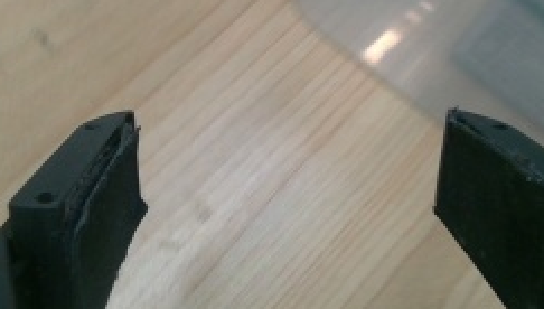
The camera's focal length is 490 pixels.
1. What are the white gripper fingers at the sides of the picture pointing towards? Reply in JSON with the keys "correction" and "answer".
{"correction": "The gripper fingers are black, not white.", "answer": "a wood-grain surface"}
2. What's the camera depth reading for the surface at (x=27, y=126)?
7.2 inches.
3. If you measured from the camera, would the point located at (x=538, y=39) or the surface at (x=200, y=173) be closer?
The point located at (x=538, y=39).
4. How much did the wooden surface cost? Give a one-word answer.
Unknown
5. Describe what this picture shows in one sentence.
Two dark gripper fingers frame a light wood-grain surface, with a blurry, translucent greyish item with a bright reflection at the top right.
